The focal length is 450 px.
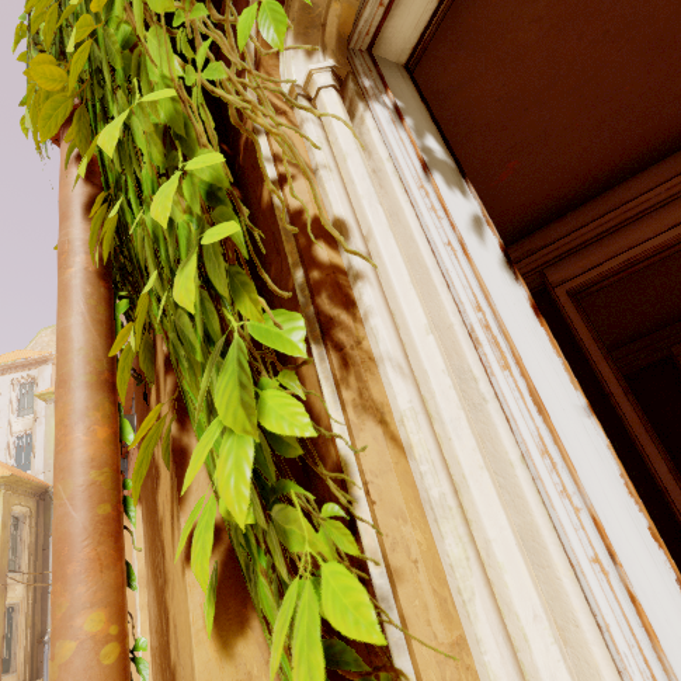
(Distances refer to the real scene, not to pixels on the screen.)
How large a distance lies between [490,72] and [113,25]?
6.82ft

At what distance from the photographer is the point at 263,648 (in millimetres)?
1105

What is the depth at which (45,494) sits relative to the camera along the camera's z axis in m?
24.8

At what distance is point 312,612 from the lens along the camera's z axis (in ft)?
2.39

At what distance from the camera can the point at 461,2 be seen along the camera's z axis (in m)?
2.20

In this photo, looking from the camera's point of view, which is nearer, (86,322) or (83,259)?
(86,322)

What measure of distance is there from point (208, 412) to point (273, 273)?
58 cm

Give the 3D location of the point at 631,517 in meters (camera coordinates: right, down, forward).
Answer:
(0.64, 0.39, 0.94)

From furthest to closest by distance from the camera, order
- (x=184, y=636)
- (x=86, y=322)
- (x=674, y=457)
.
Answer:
(x=674, y=457) > (x=86, y=322) > (x=184, y=636)

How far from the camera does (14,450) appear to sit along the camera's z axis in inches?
1240

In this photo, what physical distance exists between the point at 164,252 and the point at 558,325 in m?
3.65

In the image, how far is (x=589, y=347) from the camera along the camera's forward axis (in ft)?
12.2

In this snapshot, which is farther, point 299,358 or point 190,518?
point 299,358

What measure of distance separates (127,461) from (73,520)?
481cm

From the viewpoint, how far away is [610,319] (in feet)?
23.1

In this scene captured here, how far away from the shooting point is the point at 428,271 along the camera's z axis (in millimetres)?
1225

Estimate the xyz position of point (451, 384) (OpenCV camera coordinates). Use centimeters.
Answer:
(27, 10, 104)

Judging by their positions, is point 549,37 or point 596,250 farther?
point 596,250

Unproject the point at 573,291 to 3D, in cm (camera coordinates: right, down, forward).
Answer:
(214, -45, 392)

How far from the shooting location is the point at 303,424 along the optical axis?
0.80 meters

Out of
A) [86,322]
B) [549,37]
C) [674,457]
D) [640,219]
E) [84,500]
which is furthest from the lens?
[674,457]

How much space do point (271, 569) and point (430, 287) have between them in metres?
0.79

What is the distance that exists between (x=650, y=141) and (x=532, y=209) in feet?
3.39
